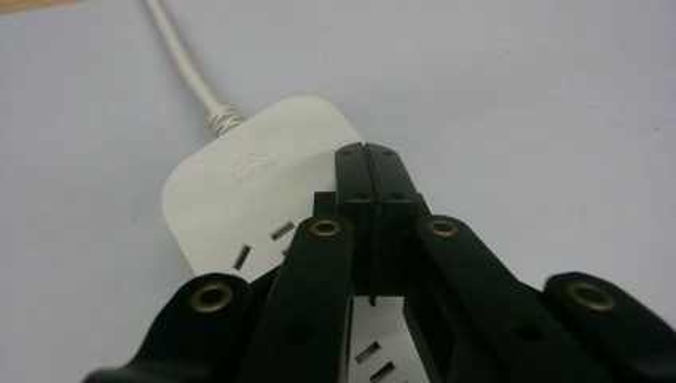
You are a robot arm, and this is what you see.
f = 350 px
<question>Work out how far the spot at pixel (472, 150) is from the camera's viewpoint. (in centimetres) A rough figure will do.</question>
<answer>15 centimetres</answer>
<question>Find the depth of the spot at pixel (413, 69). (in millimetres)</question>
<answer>164 millimetres</answer>
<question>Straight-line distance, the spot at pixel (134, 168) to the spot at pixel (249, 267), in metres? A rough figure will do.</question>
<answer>0.08 metres</answer>
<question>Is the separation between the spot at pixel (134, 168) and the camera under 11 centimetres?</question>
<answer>no</answer>
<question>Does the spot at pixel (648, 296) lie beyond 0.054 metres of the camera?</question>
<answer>yes</answer>
